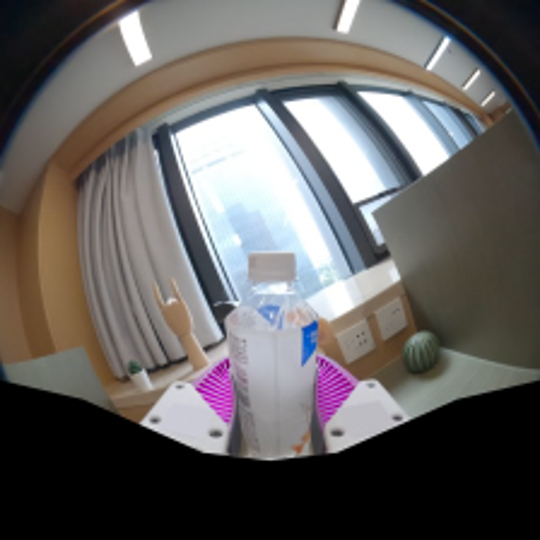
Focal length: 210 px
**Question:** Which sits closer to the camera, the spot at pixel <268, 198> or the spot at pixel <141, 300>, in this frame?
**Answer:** The spot at pixel <141, 300>.

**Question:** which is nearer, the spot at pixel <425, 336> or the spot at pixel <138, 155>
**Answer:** The spot at pixel <425, 336>.

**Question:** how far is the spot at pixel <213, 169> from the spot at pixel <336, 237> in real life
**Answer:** 33.6 inches.

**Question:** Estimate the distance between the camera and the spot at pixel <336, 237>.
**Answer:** 46.5 inches.

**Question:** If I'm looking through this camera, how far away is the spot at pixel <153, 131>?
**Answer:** 41.6 inches.

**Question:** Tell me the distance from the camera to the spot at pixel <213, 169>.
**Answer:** 46.2 inches.

